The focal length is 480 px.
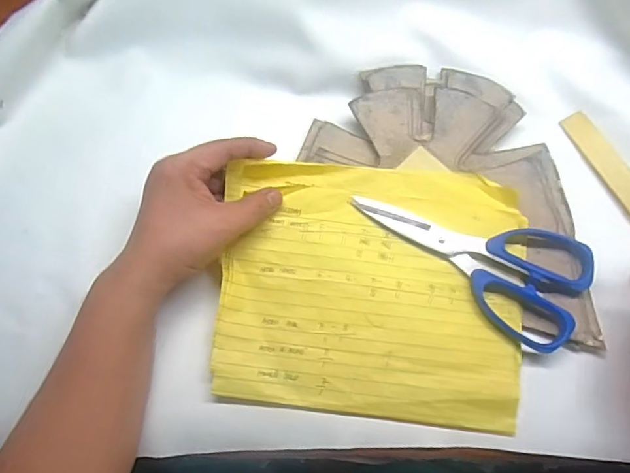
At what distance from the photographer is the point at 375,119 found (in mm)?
392

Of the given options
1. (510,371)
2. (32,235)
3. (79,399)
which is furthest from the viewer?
(32,235)

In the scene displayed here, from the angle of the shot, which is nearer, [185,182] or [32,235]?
[185,182]

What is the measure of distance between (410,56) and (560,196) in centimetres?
16.8

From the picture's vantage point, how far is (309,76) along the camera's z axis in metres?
0.415

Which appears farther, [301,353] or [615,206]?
[615,206]

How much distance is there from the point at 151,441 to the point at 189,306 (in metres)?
0.098

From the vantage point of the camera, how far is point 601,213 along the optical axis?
38.9 cm

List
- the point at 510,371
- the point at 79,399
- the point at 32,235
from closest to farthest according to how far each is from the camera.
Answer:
1. the point at 79,399
2. the point at 510,371
3. the point at 32,235

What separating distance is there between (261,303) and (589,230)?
0.269 meters

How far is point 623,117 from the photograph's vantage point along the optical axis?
1.337 feet

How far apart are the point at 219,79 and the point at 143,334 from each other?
0.223 metres

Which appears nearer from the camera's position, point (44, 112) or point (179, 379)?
point (179, 379)

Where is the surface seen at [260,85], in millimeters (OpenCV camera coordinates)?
(-48, -132, 418)

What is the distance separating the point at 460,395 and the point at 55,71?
41.9 centimetres

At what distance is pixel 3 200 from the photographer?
15.22 inches

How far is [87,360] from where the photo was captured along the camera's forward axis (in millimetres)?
303

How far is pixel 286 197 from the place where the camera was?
14.51 inches

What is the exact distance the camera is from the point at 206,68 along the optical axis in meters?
0.411

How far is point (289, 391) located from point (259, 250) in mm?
105

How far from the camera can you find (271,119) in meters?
0.426

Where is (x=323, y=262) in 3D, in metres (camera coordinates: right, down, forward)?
(0.007, 0.020, 0.361)

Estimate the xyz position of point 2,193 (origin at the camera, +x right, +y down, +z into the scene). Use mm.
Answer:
(-253, -35, 387)
